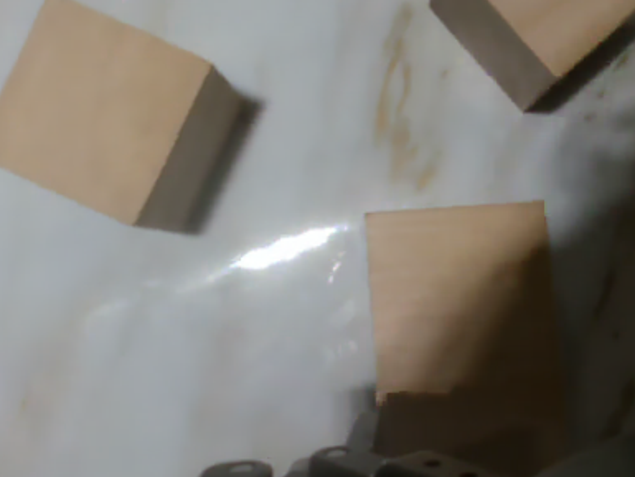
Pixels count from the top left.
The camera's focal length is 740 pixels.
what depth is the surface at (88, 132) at 10.0 inches
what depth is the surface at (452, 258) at 9.4 inches
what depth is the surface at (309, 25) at 12.2 inches
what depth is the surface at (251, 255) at 12.1 inches
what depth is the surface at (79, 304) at 12.3 inches
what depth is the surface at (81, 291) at 12.3 inches
